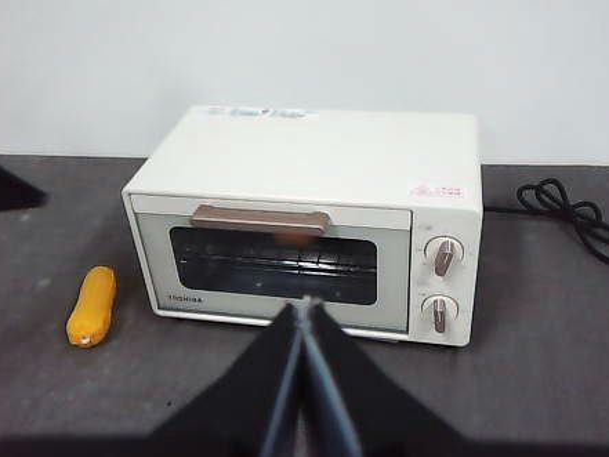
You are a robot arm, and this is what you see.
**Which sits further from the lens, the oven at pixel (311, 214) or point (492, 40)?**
Point (492, 40)

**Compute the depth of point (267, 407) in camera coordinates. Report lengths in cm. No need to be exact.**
9 centimetres

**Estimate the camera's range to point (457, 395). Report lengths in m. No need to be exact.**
0.65 metres

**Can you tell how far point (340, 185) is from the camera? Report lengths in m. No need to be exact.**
0.61 metres

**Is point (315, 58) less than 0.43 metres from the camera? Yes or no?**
No

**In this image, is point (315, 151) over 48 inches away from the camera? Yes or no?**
No

